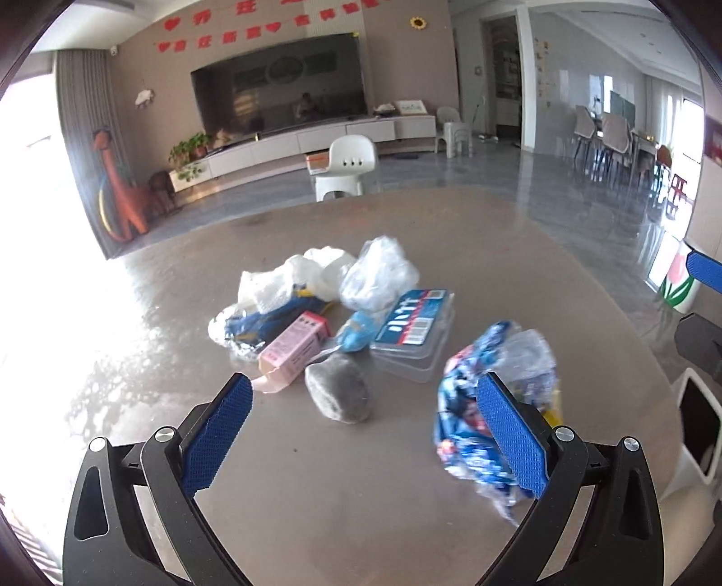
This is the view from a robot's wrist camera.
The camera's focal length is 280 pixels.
The nearer to the camera, of the spot at pixel (506, 86) and the spot at pixel (208, 232), is the spot at pixel (208, 232).
Along the camera's viewing axis, the spot at pixel (386, 95) is 2.23 m out.
Between the spot at pixel (264, 409) and the spot at pixel (551, 183), the lens is nearest to the spot at pixel (264, 409).
The z-distance from the camera to the spot at pixel (468, 107) is 3.61 m.
The distance from the camera to the spot at pixel (219, 108) is 1.92 m.
